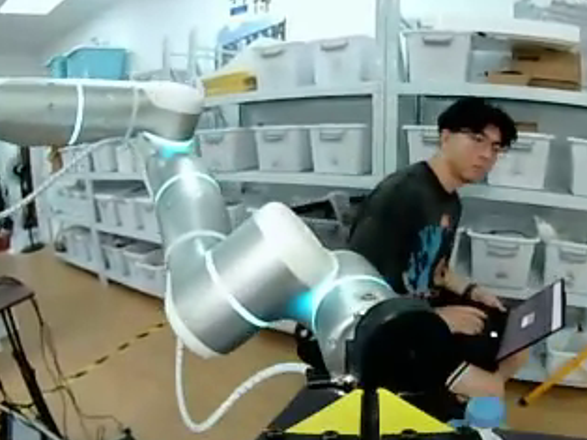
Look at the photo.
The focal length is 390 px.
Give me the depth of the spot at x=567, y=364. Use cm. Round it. 132cm
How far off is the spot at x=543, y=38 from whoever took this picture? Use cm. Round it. 127cm
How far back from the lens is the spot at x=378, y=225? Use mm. 999mm
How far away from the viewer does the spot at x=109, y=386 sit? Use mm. 1812mm
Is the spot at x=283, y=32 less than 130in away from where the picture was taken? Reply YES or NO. YES
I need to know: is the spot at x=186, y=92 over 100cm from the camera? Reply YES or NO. NO
